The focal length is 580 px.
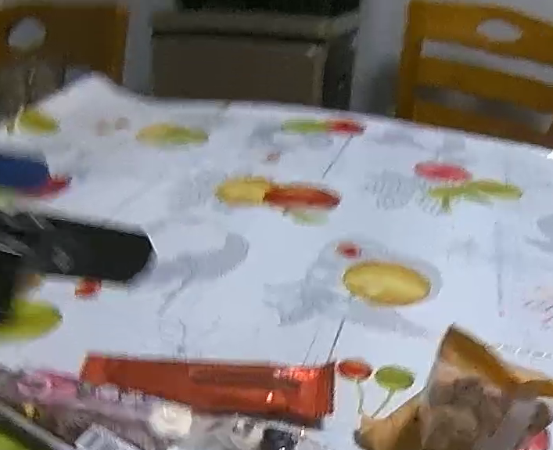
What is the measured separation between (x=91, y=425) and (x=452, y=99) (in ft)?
4.293

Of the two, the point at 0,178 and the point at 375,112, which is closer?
the point at 0,178

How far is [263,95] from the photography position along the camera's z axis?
3.949 feet

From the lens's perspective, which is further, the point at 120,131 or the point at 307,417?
the point at 120,131

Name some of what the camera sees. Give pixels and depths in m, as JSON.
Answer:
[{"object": "fruit-print tablecloth", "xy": [471, 246], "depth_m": 0.407}]

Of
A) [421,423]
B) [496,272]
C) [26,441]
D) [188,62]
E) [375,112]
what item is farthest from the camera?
[375,112]

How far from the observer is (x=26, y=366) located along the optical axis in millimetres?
280

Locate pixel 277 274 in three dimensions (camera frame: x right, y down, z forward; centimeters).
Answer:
(0.1, 3.0, 36.2)

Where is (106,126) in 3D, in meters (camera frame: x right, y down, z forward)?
(-0.199, -0.121, 0.661)

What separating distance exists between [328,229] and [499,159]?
27.8cm

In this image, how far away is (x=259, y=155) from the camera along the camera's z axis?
22.14 inches

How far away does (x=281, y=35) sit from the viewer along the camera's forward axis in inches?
46.84

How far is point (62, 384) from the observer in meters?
0.243

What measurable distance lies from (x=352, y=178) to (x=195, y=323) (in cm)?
24.9

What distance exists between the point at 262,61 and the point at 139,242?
105.2 cm

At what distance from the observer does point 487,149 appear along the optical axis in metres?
0.632

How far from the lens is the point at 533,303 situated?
34.0 cm

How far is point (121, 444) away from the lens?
8.63 inches
